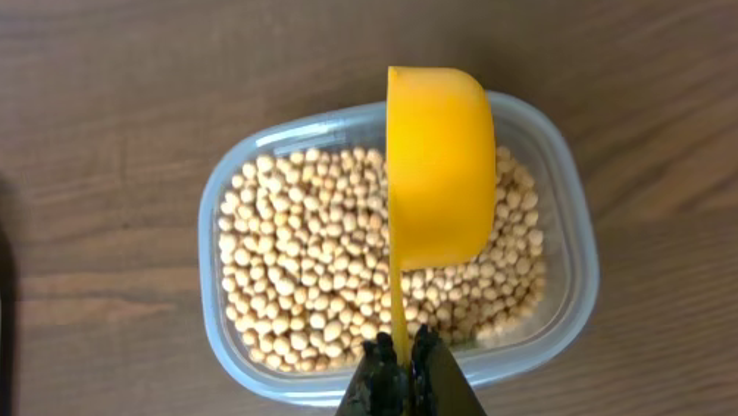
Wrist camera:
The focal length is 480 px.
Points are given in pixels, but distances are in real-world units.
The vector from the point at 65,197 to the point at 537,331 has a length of 28.5 cm.
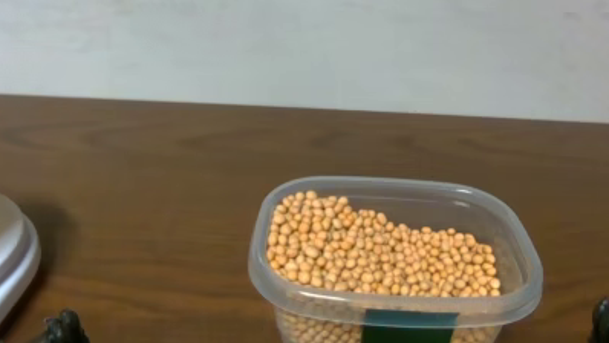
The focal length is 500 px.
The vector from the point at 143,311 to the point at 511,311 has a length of 22.5 cm.
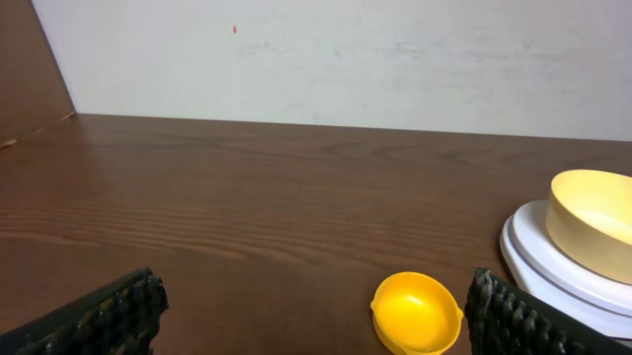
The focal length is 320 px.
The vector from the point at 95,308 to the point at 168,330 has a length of 22.1 cm.
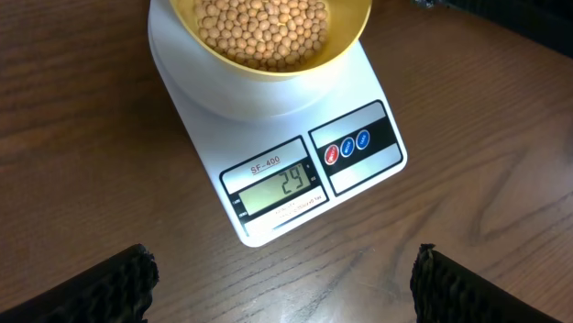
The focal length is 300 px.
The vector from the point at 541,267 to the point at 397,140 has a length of 19.9 cm.
